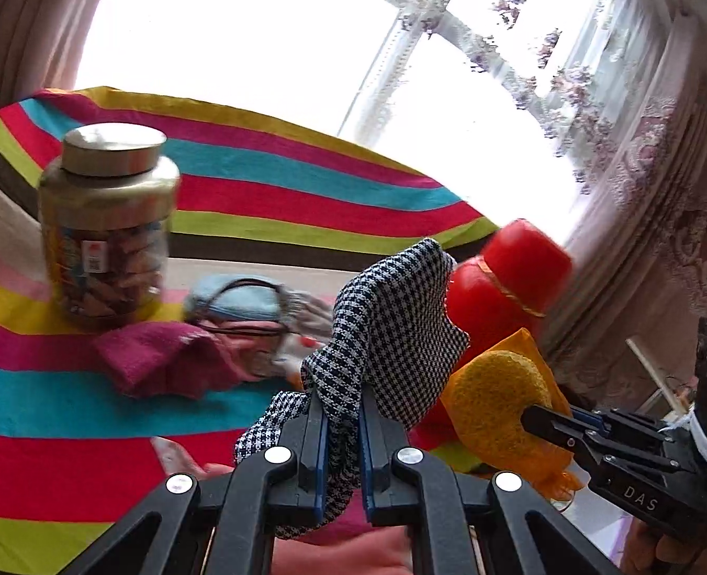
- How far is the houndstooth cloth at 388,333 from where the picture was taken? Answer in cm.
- About 12.0 centimeters.
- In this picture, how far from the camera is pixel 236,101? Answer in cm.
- Looks like 51.8 centimeters.
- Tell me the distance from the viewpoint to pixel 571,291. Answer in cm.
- Somewhere near 128.3 centimeters.
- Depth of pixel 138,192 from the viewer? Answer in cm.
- That's 19.3 centimeters.
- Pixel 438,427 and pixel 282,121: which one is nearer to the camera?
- I'd say pixel 438,427.
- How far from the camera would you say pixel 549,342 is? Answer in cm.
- Looks like 164.2 centimeters.
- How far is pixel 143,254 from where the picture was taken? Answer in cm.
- The camera is 22.8 centimeters from pixel 143,254.
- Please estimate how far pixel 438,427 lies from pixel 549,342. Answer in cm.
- That's roughly 170.3 centimeters.
